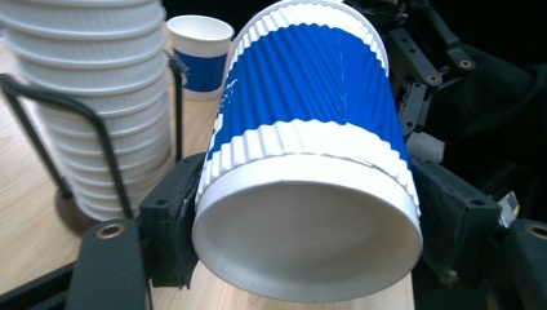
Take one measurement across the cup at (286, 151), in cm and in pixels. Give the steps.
Actual size ~ 5.2 cm
Edges: (208, 151), (405, 151)
Size in the image = 405 - 208 = 197 px
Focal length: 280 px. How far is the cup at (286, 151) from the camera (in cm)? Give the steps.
Distance from the camera = focal length * actual size / size in the image = 280 * 5.2 / 197 = 7.4 cm
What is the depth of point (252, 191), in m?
0.06
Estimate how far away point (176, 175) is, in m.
0.08
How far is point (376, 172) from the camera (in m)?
0.06
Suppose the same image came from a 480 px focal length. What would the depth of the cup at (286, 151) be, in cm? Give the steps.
Distance from the camera = focal length * actual size / size in the image = 480 * 5.2 / 197 = 12.7 cm
